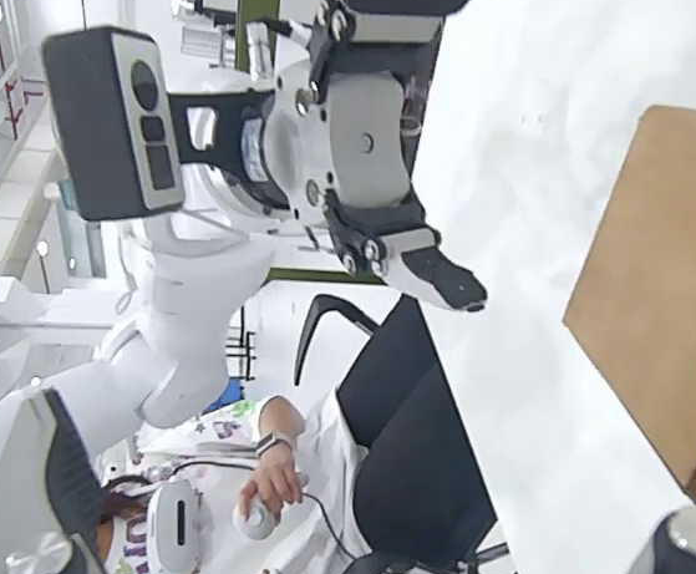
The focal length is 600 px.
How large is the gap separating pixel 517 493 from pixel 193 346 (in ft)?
0.966

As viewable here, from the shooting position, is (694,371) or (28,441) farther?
(694,371)

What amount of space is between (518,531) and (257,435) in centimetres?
64.8

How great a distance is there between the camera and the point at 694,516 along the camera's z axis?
7.2 centimetres

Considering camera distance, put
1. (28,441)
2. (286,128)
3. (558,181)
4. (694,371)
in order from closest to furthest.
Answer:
(28,441), (694,371), (286,128), (558,181)

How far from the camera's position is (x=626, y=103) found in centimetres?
30.5

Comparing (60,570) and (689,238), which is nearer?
(60,570)

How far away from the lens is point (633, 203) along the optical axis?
178mm

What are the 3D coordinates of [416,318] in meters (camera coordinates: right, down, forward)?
(0.094, 0.040, 0.831)

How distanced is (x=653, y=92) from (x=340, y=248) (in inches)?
6.74

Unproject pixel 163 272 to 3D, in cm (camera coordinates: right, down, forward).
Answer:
(-13.1, -1.2, 43.5)

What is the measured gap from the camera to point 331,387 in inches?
42.23

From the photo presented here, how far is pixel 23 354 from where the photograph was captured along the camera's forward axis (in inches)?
224.93

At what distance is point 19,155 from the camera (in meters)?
6.758

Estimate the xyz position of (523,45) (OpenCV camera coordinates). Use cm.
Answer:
(11.9, -16.6, 40.9)

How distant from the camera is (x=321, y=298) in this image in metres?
1.079

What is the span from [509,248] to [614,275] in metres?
0.247

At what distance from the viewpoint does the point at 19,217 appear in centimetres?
626.3

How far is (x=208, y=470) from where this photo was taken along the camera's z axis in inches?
38.55

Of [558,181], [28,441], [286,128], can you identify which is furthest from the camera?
[558,181]

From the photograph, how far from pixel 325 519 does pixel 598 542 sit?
663 mm

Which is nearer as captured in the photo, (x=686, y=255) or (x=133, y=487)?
(x=686, y=255)

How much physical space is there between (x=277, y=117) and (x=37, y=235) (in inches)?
268.91
